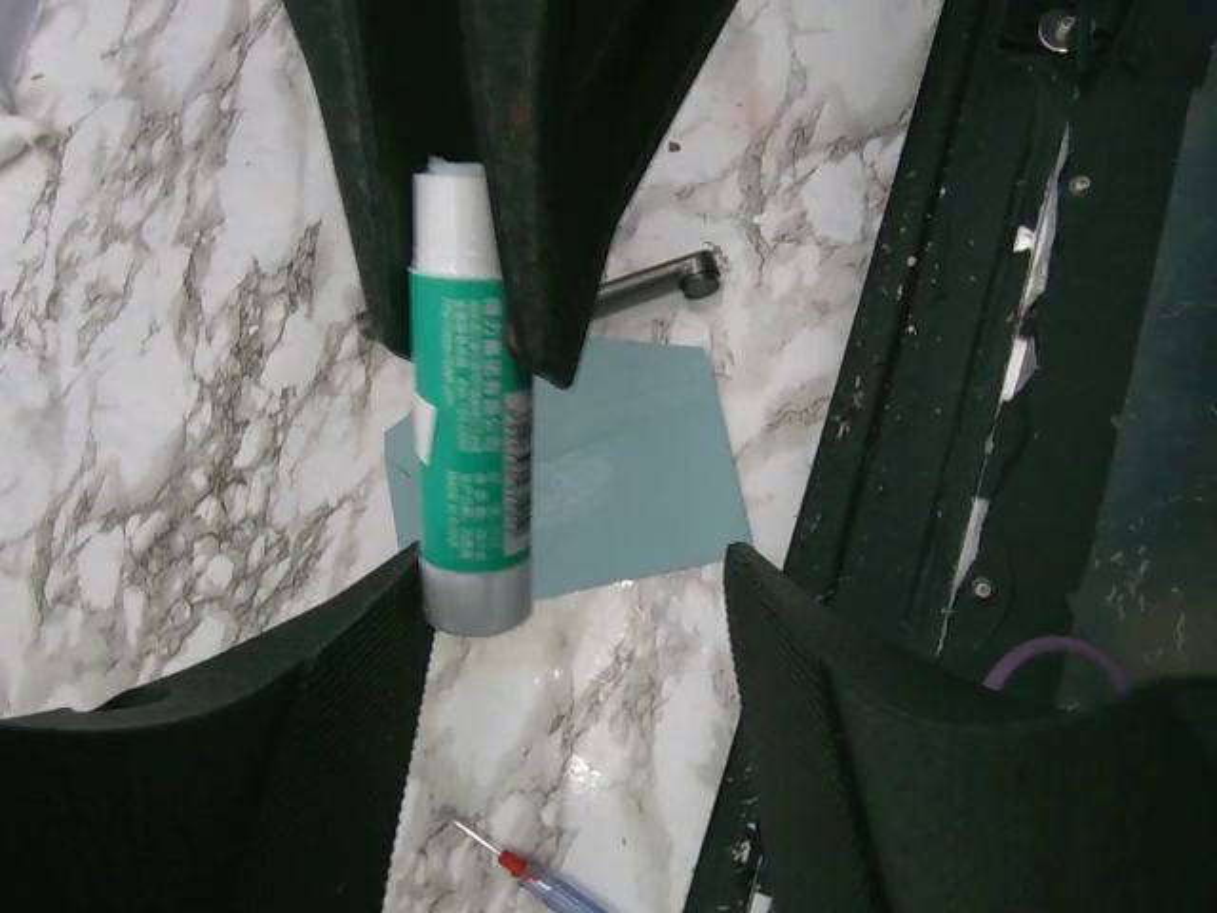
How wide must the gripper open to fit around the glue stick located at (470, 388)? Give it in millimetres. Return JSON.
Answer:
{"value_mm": 18}
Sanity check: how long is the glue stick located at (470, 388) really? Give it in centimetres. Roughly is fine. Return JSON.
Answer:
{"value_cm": 8}
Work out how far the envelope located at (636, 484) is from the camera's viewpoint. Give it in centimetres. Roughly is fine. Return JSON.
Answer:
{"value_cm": 46}
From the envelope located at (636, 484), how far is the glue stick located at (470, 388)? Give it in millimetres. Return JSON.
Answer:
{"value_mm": 347}
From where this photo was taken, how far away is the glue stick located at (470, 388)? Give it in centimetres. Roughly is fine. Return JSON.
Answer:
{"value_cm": 11}
